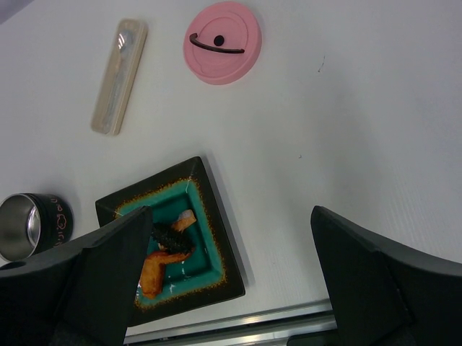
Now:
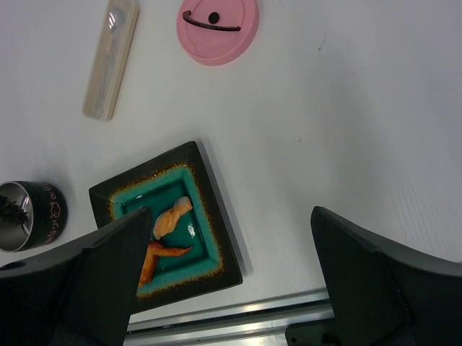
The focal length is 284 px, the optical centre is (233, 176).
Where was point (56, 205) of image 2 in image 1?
[62, 216]
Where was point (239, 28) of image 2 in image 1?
[243, 50]
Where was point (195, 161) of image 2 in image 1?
[199, 176]
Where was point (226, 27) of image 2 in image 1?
[230, 50]
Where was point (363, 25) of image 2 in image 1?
[359, 49]
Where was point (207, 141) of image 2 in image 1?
[211, 157]
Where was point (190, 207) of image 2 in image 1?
[194, 220]
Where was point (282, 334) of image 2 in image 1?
[284, 345]
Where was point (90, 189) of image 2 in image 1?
[97, 202]
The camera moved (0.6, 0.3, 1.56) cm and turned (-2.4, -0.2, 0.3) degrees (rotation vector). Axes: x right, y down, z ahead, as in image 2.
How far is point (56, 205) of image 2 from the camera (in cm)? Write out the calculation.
In image 1: (62, 216)
Lens distortion: small
Without the rotation = (62, 216) rotated by (2.4, 0.2, -0.3) degrees = (64, 205)
Disparity in x = 64 - 56 = 8 px, too small to triangulate
Estimated depth ~ 48.3 cm
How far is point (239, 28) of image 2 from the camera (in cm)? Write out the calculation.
In image 1: (243, 50)
Lens distortion: small
Without the rotation = (243, 50) rotated by (2.4, 0.2, -0.3) degrees = (243, 35)
Disparity in y = 35 - 28 = 7 px, too small to triangulate
Estimated depth ~ 37.9 cm
